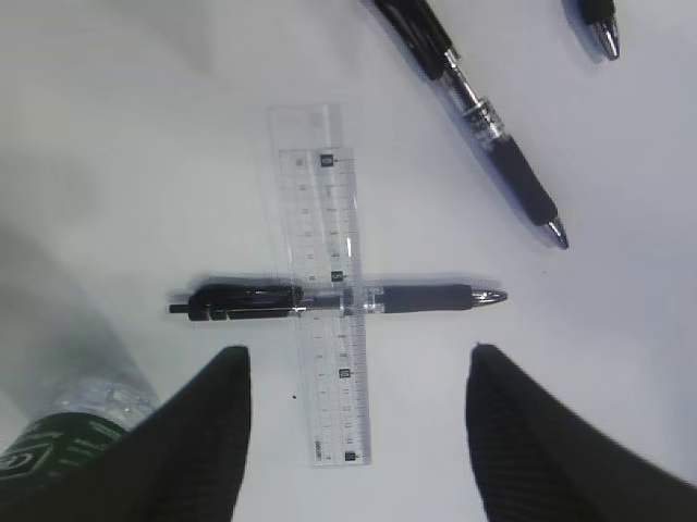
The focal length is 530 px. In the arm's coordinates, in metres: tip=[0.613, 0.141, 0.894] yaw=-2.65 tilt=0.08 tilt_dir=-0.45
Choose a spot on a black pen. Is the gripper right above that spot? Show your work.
Black pen: at (601, 16)
Where the gripper would land: (369, 236)
Gap right in the picture ≈ 0.084 m
Gap up in the picture ≈ 0.087 m
Picture right, in the arm's axes = (cos(yaw), sin(yaw)) = (cos(-2.65), sin(-2.65)) = (-0.882, -0.472)
Picture up, in the arm's axes = (-sin(yaw), cos(yaw)) = (0.472, -0.882)
Move = gap right × picture right + gap up × picture up = 0.084 × (-0.882, -0.472) + 0.087 × (0.472, -0.882) = (-0.033, -0.116) m
Target = tip + move = (0.613, 0.141) + (-0.033, -0.116) = (0.580, 0.025) m
Distance to move = √((-0.033)² + (-0.116)²) = 0.121 m
Lined up (within 0.02 m)? 0.121 ≥ 0.02, so no
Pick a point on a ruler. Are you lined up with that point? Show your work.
Ruler: at (318, 176)
Where the gripper would land: (369, 236)
Gap right in the picture ≈ -0.022 m
Gap up in the picture ≈ 0.027 m
Picture right, in the arm's axes = (cos(yaw), sin(yaw)) = (cos(-2.65), sin(-2.65)) = (-0.882, -0.472)
Picture up, in the arm's axes = (-sin(yaw), cos(yaw)) = (0.472, -0.882)
Move = gap right × picture right + gap up × picture up = -0.022 × (-0.882, -0.472) + 0.027 × (0.472, -0.882) = (0.032, -0.013) m
Target = tip + move = (0.613, 0.141) + (0.032, -0.013) = (0.645, 0.128) m
Distance to move = √(0.032² + (-0.013)²) = 0.035 m
Lined up (within 0.02 m)? 0.035 ≥ 0.02, so no
